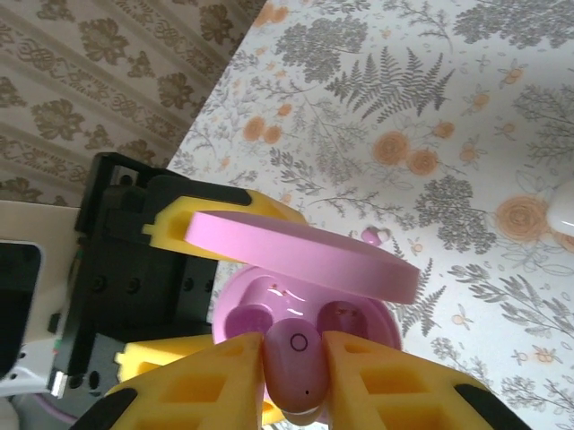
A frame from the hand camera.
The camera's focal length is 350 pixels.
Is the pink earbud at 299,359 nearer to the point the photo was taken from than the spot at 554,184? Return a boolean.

True

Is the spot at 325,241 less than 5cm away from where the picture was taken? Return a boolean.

False

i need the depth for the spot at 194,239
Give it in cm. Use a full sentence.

The spot at 194,239 has a depth from the camera of 8.3cm.

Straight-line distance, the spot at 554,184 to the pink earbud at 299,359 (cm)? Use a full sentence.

A string stretched from the spot at 554,184 to the pink earbud at 299,359 would measure 31.5cm.

